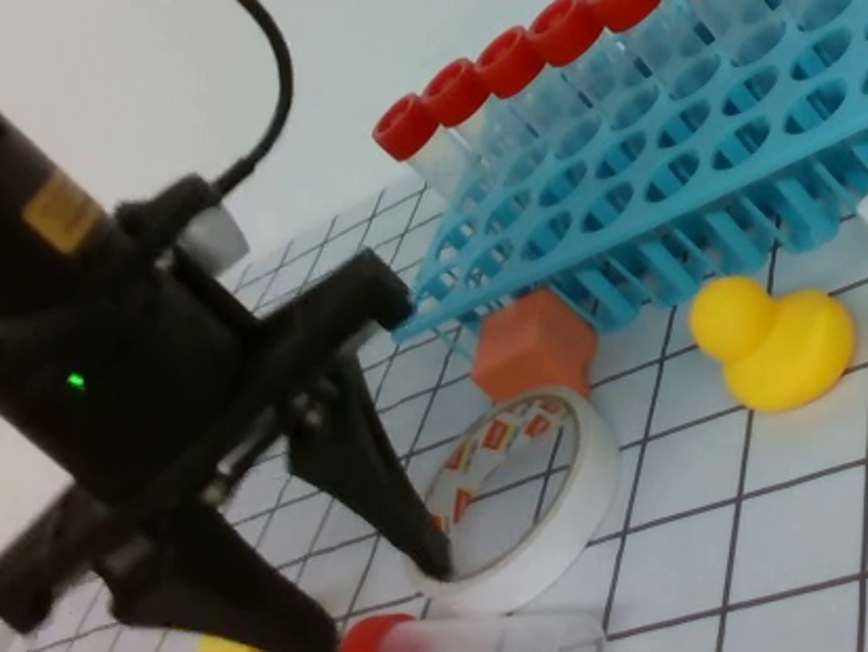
A tray lid slides in from the camera's right side. Which is hidden first: the tape roll or the yellow duck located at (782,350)?
[A] the tape roll
[B] the yellow duck
[B] the yellow duck

Which side of the yellow duck is the tape roll not on, right or left?
[A] right
[B] left
[A] right

With y measured downward from the top of the image, whose center has the lower y number, the yellow duck or the tape roll?
[A] the tape roll
[B] the yellow duck
[B] the yellow duck

